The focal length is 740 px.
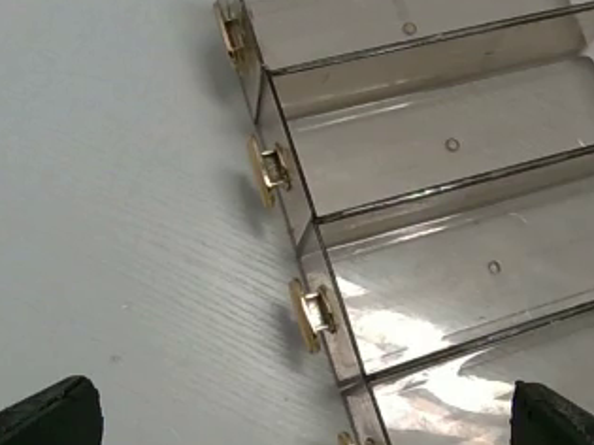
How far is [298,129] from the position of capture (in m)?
0.440

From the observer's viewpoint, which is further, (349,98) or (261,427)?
(349,98)

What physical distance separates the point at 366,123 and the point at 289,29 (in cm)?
7.3

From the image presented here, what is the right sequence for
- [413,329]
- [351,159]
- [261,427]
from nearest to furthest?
[261,427] < [413,329] < [351,159]

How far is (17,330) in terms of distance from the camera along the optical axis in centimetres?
38.8

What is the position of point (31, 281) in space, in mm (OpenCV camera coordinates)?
(-141, 32, 397)

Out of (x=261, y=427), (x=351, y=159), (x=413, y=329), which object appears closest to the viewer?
(x=261, y=427)

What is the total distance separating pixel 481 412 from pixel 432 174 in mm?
141

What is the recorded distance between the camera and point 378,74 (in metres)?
0.426

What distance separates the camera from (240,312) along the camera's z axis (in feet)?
1.328

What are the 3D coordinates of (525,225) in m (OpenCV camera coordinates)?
(0.136, 0.002, 0.439)

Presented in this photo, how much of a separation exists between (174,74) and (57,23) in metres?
0.072

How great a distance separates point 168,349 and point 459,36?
227mm

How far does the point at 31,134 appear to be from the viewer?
0.421m

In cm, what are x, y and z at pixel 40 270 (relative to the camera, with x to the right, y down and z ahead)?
(-13.6, 2.6, 39.9)

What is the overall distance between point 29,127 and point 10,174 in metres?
0.029

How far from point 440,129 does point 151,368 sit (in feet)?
0.719

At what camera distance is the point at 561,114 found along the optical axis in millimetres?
465

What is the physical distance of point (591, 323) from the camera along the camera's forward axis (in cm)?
42.6

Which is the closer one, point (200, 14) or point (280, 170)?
point (280, 170)

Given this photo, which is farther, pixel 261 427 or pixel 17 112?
pixel 17 112

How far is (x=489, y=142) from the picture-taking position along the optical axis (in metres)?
0.453

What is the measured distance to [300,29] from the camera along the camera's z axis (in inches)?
18.04
